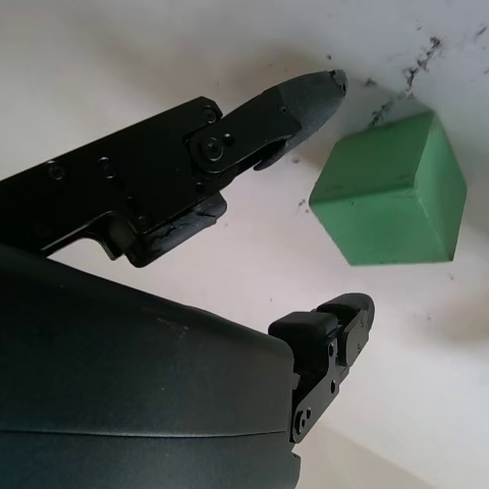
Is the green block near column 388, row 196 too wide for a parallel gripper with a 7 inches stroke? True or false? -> false
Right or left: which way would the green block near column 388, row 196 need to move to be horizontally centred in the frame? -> left
